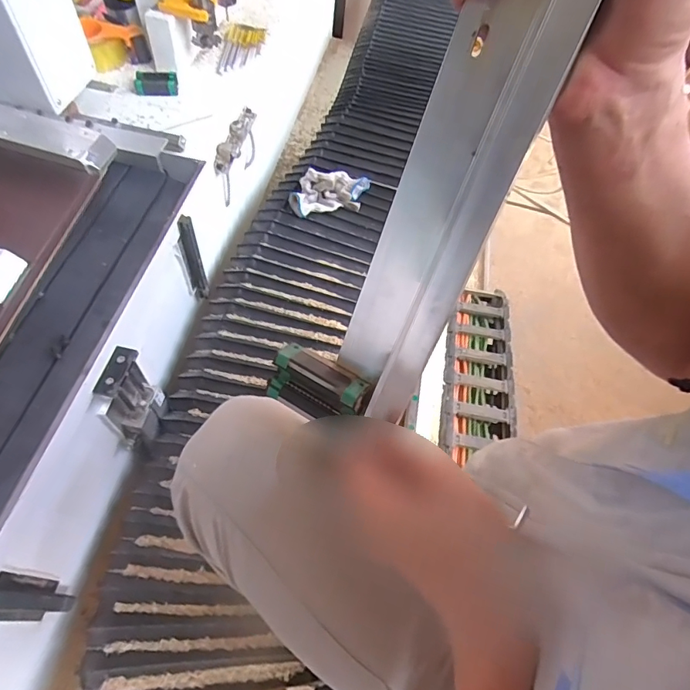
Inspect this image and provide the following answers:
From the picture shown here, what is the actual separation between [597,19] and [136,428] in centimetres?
72.2

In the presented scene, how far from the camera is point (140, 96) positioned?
903 millimetres

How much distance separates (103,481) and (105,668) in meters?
0.269

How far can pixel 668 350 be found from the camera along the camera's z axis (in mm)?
359

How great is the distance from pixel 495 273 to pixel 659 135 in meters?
1.683

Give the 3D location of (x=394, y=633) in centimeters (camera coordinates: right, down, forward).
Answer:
(3.9, 22.6, 34.8)

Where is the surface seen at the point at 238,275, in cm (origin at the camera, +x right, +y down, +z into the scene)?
(-21.5, -14.2, 90.2)

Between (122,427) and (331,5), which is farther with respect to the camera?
(331,5)

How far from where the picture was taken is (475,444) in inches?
37.24

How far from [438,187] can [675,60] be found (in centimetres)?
43.4

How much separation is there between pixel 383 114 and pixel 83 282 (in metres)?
0.889

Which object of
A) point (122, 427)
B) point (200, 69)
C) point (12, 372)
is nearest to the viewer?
point (12, 372)

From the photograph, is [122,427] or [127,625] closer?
[127,625]

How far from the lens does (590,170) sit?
0.264 meters

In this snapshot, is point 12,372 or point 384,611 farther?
point 12,372

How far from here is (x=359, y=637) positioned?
35.0 centimetres

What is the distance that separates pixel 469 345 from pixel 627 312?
782mm

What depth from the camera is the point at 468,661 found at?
0.249 metres

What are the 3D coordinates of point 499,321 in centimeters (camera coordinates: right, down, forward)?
(41.2, -6.3, 118.3)

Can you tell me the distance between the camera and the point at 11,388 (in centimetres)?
55.0

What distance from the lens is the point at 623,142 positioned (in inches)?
9.83

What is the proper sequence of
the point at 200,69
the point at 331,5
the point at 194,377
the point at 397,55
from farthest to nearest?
the point at 331,5 → the point at 397,55 → the point at 200,69 → the point at 194,377

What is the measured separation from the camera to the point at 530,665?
0.243 metres
